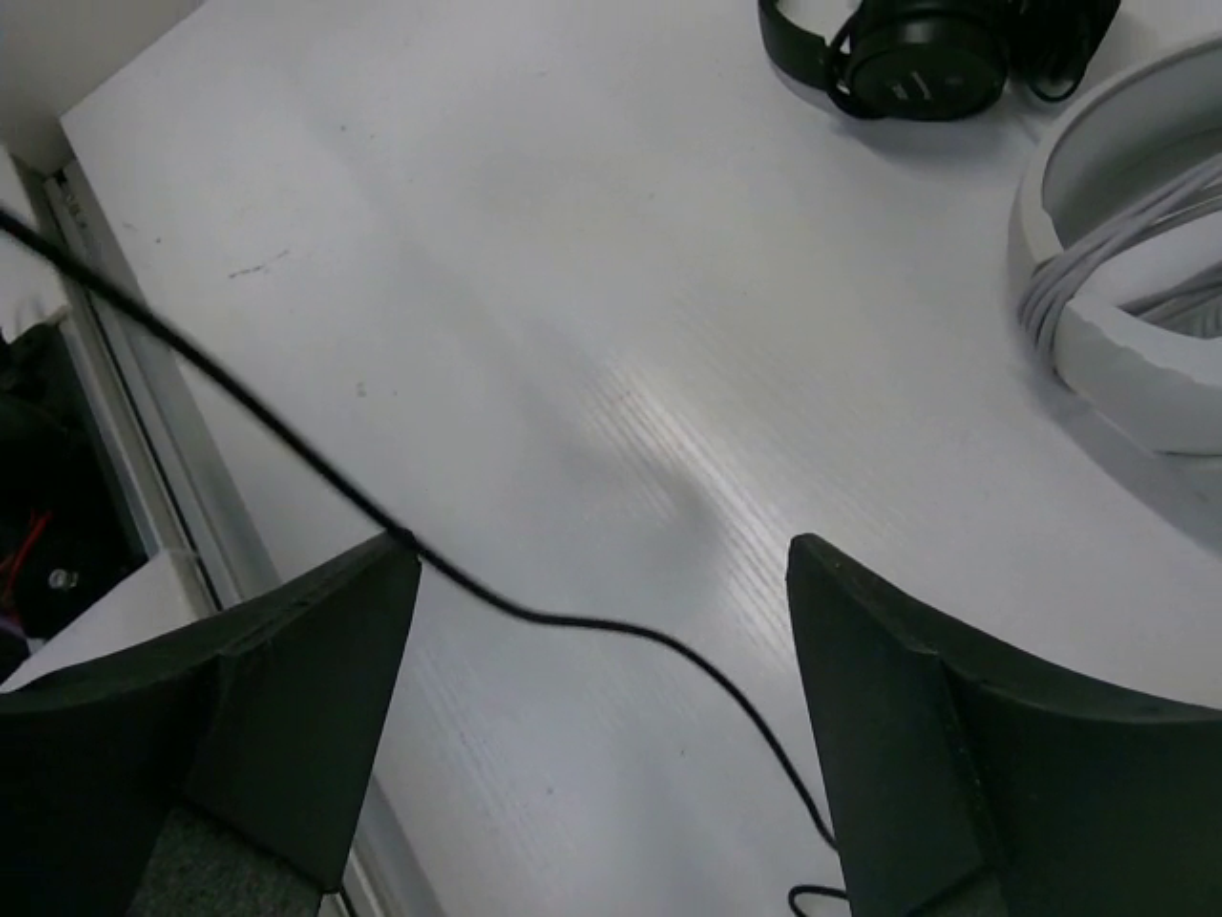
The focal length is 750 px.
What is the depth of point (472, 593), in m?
0.330
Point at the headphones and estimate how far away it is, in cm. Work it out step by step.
Location: (905, 58)
Edge pixels: (772, 60), (1089, 60)
Span in pixels = 1089 - 772 = 317 px
Real span ≈ 14.1 cm
Depth = focal length * real span / span in pixels = 750 * 14.1 / 317 = 33.4 cm
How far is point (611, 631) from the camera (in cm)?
30.7
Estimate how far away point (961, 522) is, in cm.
28.6
